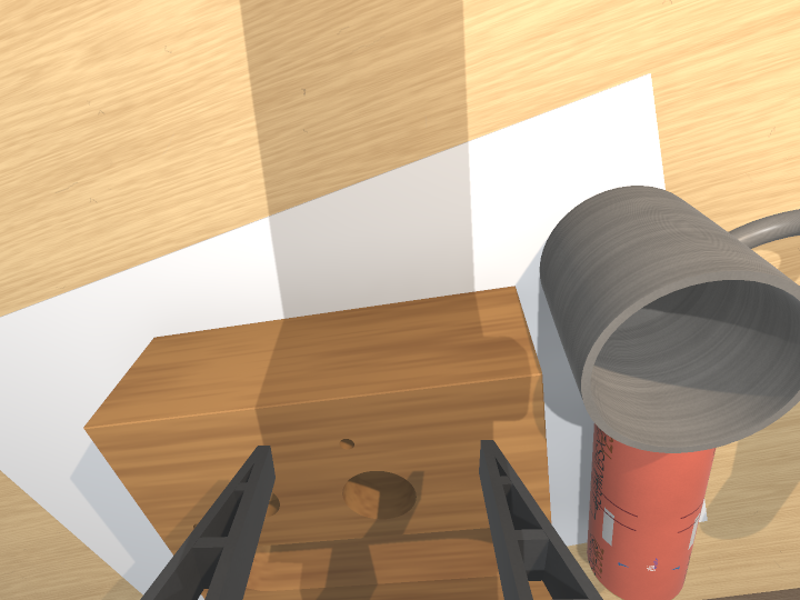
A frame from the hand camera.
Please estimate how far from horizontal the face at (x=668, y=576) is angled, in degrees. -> 14°
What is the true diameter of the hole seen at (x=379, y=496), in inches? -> 1.3 in
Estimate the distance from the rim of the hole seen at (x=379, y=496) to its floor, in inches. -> 0.7 in
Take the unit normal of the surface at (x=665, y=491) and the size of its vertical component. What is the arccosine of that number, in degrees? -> 7°
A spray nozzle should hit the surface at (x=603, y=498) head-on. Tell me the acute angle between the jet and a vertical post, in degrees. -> 67°
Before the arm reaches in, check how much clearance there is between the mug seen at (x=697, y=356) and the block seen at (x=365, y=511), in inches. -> 0.4 in
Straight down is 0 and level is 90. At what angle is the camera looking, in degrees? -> 31°
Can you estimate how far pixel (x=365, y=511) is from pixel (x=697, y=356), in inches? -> 6.2 in
